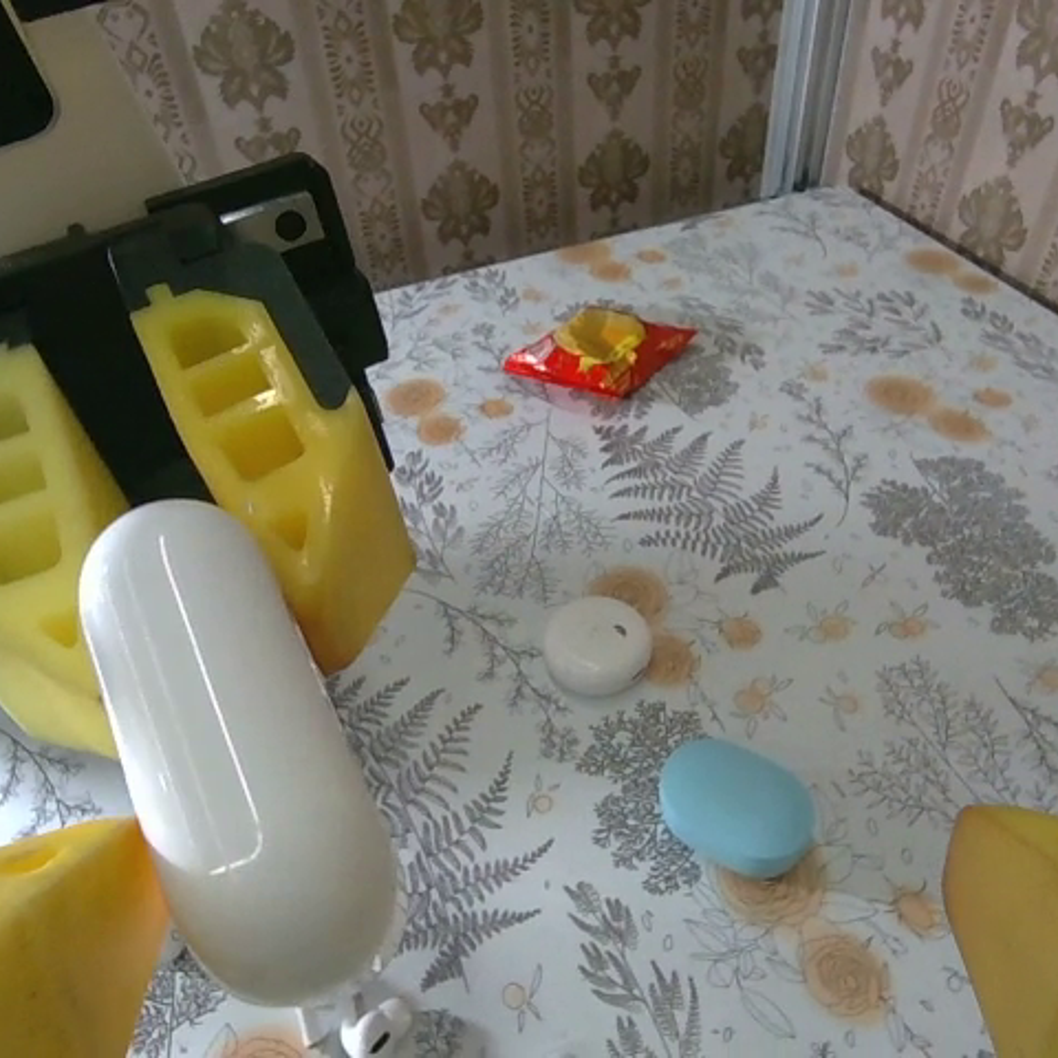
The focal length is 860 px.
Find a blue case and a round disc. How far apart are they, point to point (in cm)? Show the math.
Blue case: pixel (739, 805), depth ≈ 31.9 cm
Round disc: pixel (598, 646), depth ≈ 38.1 cm
Difference in the image plane ≈ 7.0 cm
Depth difference = 38.1 - 31.9 = 6.2 cm
Straight-line distance = √(difference in the image plane² + depth difference²) = √(7.0² + 6.2²) = 9.4 cm
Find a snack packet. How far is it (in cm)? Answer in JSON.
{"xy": [598, 349], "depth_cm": 55.0}
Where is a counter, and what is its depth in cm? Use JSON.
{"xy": [893, 552], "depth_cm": 44.0}
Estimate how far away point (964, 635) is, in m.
0.400
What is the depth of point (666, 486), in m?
0.485
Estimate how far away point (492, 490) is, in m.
0.490
